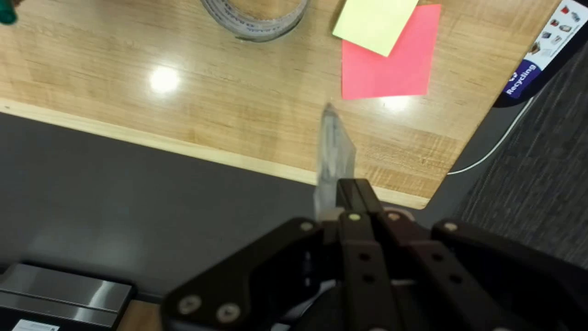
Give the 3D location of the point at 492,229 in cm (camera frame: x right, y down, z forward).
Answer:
(100.2, 32.2, 170.8)

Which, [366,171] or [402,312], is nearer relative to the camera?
[402,312]

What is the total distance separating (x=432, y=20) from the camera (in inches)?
10.63

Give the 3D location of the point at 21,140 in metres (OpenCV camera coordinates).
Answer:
(-1.294, -0.118, 1.601)

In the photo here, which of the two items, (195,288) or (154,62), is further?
(154,62)

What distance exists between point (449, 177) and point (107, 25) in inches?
61.20

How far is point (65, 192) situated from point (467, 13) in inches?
80.74

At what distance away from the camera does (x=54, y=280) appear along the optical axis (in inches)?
87.73

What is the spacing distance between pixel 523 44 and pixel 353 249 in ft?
0.909

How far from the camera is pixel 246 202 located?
1.736m

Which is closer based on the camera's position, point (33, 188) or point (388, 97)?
point (388, 97)

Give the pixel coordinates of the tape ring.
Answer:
(262, 31)

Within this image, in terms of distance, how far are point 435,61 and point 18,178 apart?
7.023 feet

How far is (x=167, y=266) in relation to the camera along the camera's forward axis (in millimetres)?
2120

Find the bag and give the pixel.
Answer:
(335,154)

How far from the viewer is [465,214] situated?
1.673 meters

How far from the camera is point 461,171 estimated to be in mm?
1531

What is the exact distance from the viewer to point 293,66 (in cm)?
30.2

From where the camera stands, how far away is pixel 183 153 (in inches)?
14.71
